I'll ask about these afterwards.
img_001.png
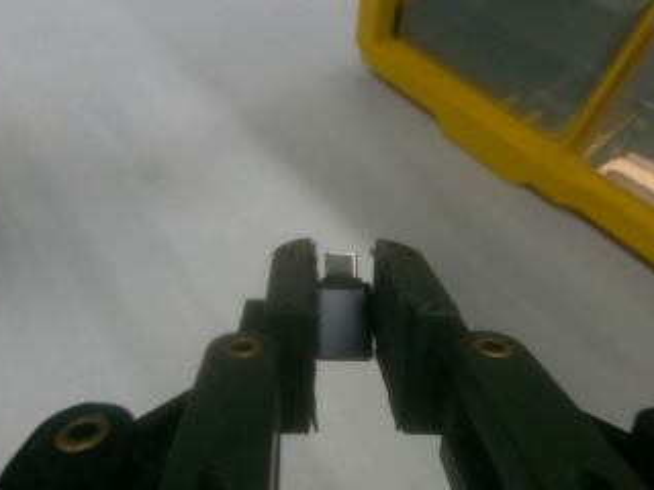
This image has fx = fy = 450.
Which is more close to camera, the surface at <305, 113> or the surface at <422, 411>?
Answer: the surface at <422, 411>
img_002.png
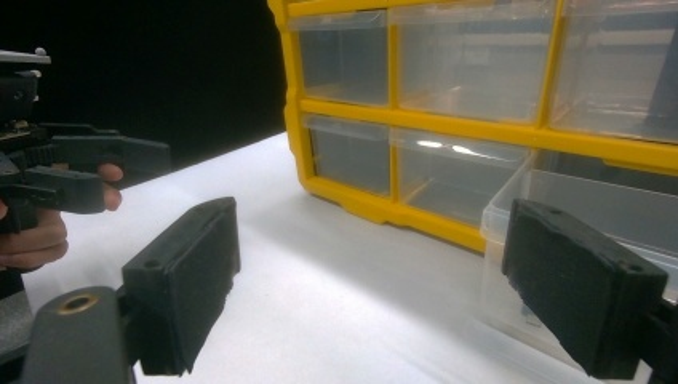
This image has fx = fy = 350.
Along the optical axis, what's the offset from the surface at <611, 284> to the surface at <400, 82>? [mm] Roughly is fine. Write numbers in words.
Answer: two hundred forty-eight millimetres
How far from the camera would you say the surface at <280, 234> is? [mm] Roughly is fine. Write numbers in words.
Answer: three hundred sixty-three millimetres
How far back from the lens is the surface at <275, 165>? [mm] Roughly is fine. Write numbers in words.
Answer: five hundred thirty-one millimetres
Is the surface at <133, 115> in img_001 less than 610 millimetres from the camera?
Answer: yep
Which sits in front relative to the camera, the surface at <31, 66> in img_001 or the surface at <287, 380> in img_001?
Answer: the surface at <287, 380> in img_001
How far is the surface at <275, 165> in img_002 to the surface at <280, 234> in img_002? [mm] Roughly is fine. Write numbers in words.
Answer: one hundred ninety-one millimetres
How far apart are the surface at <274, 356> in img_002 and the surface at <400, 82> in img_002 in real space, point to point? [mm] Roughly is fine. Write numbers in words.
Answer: two hundred thirty-six millimetres
